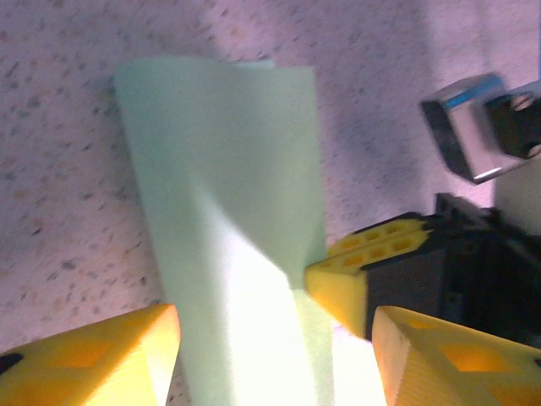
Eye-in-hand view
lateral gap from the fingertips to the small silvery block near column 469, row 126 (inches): 3 to the right
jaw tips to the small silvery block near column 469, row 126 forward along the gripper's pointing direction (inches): 3
